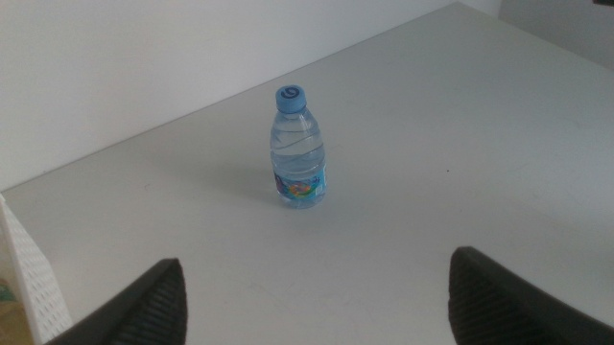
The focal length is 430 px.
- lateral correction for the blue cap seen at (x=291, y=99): left
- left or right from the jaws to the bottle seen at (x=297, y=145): left
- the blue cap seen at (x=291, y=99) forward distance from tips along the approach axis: 339 millimetres
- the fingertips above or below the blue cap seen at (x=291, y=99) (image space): below
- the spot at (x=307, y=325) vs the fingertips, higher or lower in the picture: lower
